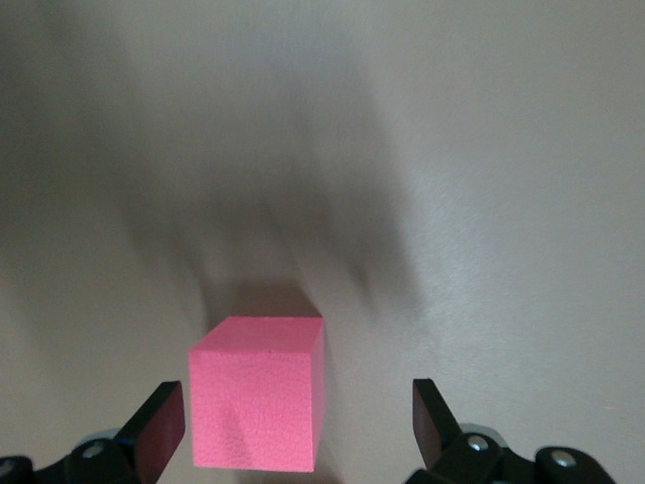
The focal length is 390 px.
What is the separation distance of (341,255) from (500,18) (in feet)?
0.506

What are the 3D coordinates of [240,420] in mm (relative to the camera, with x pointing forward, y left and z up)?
(175, 38, -80)

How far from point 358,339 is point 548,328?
107mm

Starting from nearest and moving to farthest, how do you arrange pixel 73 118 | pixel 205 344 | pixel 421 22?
pixel 205 344, pixel 421 22, pixel 73 118

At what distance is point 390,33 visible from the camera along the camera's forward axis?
213mm

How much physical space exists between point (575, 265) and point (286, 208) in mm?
165

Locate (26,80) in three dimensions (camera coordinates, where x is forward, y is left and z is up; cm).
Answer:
(23.9, 18.4, 10.1)

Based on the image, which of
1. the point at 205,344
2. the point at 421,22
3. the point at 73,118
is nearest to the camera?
the point at 205,344

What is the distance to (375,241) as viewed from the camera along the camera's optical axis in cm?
22.4

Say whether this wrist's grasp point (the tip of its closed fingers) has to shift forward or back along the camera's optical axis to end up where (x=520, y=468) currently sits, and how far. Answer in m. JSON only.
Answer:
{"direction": "back", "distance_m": 0.063}

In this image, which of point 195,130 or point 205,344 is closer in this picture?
point 205,344

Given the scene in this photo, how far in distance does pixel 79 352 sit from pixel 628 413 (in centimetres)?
33.2

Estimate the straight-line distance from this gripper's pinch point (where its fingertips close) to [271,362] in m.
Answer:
0.017

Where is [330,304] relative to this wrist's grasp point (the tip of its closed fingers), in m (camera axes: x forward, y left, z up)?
(0.066, -0.014, 0.024)

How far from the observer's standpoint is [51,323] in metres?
0.251

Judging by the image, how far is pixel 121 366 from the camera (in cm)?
24.8

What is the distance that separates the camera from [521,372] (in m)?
0.221

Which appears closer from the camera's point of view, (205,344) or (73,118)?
(205,344)

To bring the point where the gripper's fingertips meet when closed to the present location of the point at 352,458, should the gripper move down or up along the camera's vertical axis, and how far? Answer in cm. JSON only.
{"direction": "down", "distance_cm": 7.1}

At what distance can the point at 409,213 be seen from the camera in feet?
0.724

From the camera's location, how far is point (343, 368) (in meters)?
0.233

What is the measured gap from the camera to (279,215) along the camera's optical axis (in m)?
0.229

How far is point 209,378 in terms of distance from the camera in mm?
176

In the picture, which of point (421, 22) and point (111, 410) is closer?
point (421, 22)

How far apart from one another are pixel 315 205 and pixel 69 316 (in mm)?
175

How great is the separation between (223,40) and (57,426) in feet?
0.879

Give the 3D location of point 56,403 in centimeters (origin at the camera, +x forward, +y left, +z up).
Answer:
(25.5, 17.7, -10.6)
